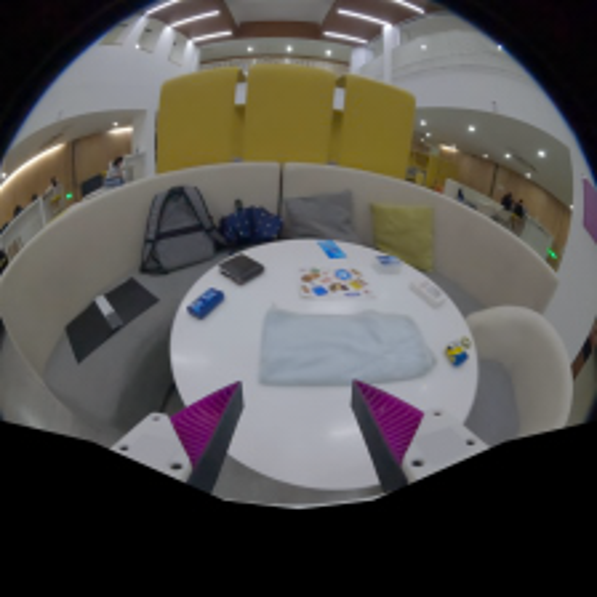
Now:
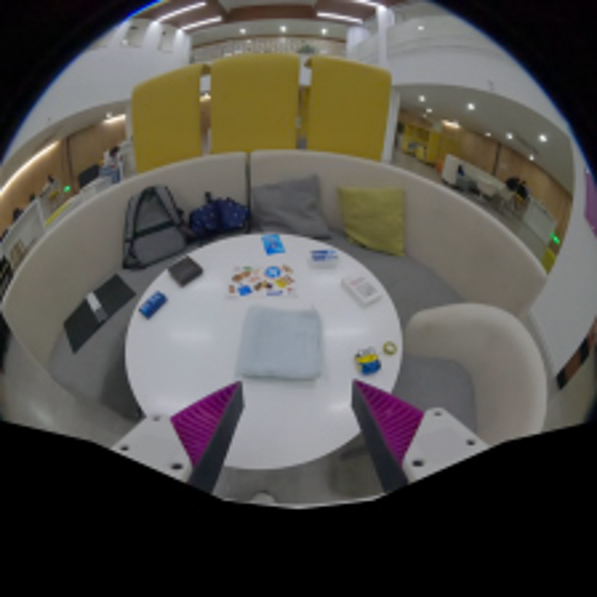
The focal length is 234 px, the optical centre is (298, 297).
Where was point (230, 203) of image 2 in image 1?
[263, 213]
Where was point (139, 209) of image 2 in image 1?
[165, 208]
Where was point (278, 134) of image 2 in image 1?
[311, 148]
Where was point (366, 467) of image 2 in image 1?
hidden
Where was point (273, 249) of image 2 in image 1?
[333, 254]
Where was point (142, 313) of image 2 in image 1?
[192, 311]
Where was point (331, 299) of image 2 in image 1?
[407, 301]
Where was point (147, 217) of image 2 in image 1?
[173, 218]
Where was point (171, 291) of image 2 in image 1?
[229, 289]
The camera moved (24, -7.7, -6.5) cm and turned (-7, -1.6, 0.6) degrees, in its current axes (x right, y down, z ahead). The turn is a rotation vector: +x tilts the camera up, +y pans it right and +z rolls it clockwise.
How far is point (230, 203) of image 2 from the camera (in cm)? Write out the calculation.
Same point in image 1: (263, 213)
Lens distortion: too large to triangulate
Depth by eye ≈ 129.5 cm
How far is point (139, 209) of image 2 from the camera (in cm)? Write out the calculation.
Same point in image 1: (165, 208)
Lens distortion: too large to triangulate
Depth by eye ≈ 105.5 cm
